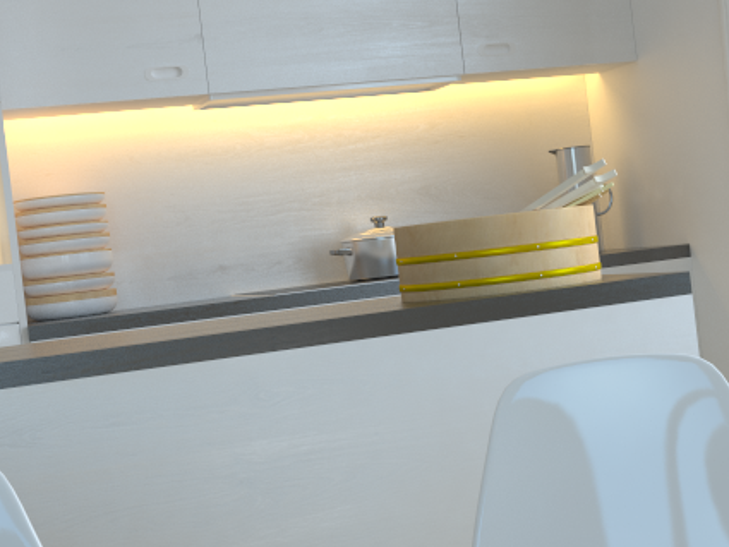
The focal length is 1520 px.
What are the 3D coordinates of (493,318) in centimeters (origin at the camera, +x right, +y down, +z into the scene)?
(22, 7, 253)

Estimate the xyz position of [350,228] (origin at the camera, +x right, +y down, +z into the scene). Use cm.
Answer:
(-4, -15, 495)

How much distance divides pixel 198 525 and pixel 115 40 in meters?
2.28

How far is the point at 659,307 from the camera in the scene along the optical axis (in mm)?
2622

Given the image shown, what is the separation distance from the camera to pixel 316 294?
169 inches

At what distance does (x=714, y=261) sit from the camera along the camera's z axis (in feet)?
14.9

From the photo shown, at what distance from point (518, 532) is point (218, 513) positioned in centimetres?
79

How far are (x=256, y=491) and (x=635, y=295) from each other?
2.41ft

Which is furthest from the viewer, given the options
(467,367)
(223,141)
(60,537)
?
(223,141)

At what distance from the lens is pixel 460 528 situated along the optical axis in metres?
2.50

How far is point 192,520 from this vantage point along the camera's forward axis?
237cm

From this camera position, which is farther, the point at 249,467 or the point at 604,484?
the point at 249,467

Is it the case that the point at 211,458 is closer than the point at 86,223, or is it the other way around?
the point at 211,458

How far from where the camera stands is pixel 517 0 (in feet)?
15.5

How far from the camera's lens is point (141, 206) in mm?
4754

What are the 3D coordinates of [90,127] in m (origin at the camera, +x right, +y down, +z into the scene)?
(-0.84, -0.45, 4.71)

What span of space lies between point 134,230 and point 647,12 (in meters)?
1.75

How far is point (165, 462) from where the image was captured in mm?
2361

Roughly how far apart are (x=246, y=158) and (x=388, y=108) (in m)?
0.51

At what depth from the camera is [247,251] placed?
485 centimetres

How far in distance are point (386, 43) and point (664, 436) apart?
3.01 m

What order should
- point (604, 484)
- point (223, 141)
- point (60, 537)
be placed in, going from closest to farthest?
1. point (604, 484)
2. point (60, 537)
3. point (223, 141)

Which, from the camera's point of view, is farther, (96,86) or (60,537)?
(96,86)
